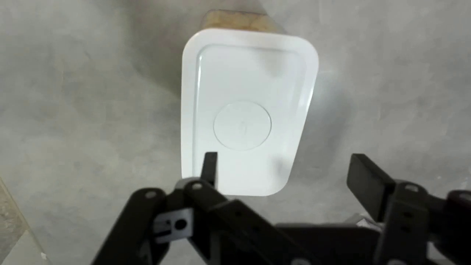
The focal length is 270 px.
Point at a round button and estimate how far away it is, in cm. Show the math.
Position in the image: (243, 122)
Edges: (213, 125), (271, 125)
Apparent size = 271 - 213 = 58 px
Physical size ≈ 4.9 cm
Distance = focal length × physical size / apparent size = 270 × 4.9 / 58 = 22.8 cm
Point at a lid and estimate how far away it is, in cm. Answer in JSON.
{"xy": [249, 71], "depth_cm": 20.5}
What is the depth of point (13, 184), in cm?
46.8
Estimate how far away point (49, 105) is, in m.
0.388
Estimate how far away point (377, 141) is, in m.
0.452
